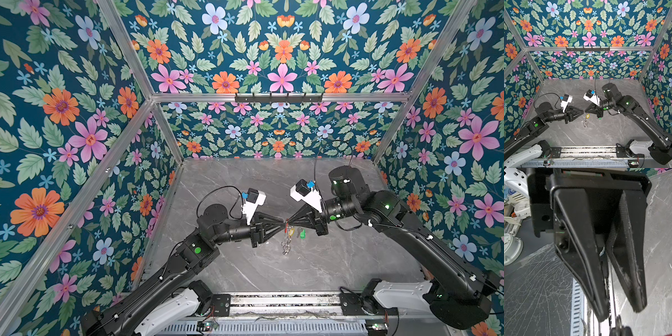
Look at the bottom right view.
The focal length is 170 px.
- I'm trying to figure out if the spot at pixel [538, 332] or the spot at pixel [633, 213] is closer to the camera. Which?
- It looks like the spot at pixel [633, 213] is nearer.
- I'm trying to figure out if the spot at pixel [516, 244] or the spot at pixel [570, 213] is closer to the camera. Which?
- It looks like the spot at pixel [570, 213] is nearer.
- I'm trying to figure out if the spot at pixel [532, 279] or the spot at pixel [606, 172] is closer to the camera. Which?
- It looks like the spot at pixel [606, 172] is nearer.
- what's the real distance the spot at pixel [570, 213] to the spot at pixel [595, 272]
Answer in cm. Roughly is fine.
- Just about 4 centimetres.
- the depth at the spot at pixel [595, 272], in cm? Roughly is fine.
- The spot at pixel [595, 272] sits about 11 centimetres away.
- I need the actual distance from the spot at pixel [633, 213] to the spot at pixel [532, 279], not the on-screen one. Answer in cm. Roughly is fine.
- About 57 centimetres apart.
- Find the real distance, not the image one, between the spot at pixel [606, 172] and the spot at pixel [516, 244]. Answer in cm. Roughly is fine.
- My estimate is 66 centimetres.
